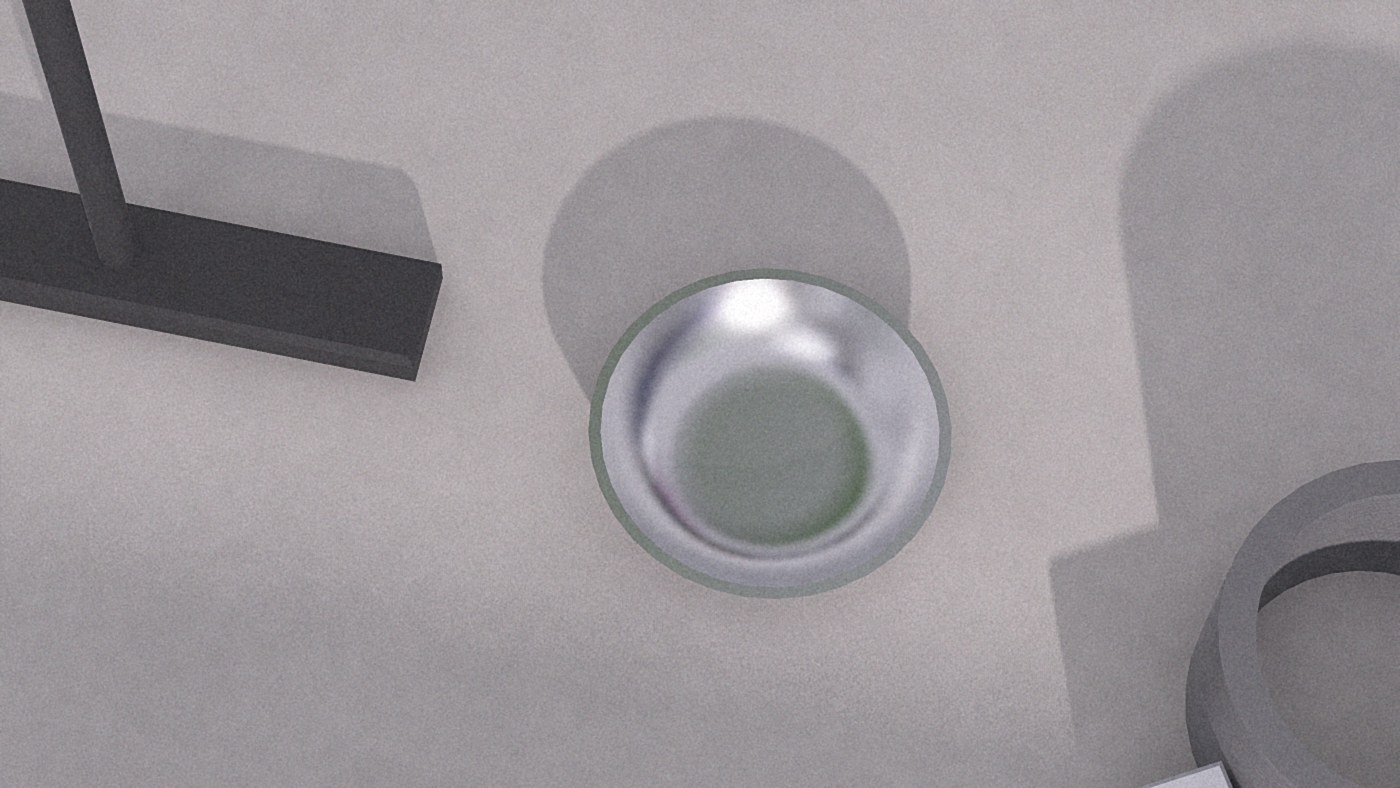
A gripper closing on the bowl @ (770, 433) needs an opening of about three inches.
